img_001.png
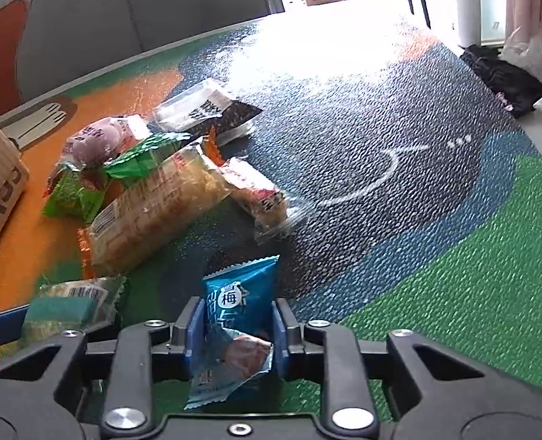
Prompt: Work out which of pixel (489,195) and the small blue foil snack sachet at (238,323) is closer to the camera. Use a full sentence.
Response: Of the two, pixel (489,195) and the small blue foil snack sachet at (238,323), the one nearest the camera is the small blue foil snack sachet at (238,323).

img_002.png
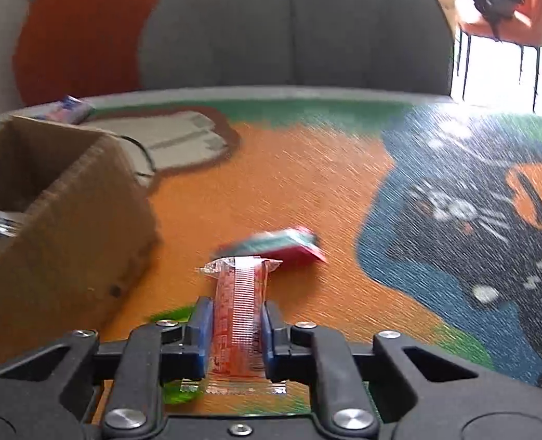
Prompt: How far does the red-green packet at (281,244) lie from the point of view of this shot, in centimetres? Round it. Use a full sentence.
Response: From the look of it, the red-green packet at (281,244) is 24 cm from the camera.

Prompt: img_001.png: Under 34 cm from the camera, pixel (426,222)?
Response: Yes.

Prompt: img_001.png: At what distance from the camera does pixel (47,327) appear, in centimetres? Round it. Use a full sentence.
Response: Relative to the camera, pixel (47,327) sits at a depth of 16 cm.

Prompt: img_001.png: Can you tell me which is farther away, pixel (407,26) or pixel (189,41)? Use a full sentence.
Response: Looking at pixel (407,26) and pixel (189,41), the one further back is pixel (189,41).

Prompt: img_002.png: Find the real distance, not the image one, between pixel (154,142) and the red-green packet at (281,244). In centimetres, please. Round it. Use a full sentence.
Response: The direct distance between pixel (154,142) and the red-green packet at (281,244) works out to 20 cm.

